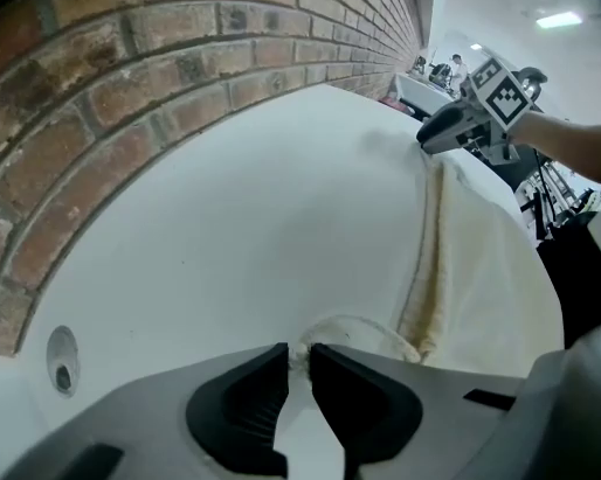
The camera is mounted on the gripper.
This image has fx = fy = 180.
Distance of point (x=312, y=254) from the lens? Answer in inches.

5.3 inches

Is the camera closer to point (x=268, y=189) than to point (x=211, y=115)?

yes

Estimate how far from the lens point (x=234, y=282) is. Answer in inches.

4.6 inches

